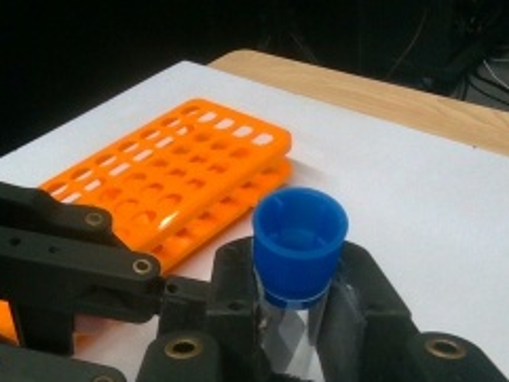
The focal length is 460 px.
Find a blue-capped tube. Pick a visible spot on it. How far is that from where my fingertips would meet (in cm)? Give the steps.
Where the fingertips would meet: pixel (278, 279), depth ≈ 11.2 cm
Blue-capped tube: pixel (300, 222), depth ≈ 7.3 cm
Ahead = object depth − fingertip depth = 7.3 − 11.2 = -3.9 cm
Right of the fingertips ≈ 0.1 cm
Down from the fingertips ≈ -1.1 cm
Total distance = √(ahead² + right² + down²) = √((-3.9)² + 0.1² + (-1.1)²) = 4.1 cm
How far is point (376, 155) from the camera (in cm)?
38.9
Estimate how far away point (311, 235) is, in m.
0.074
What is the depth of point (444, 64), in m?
1.518
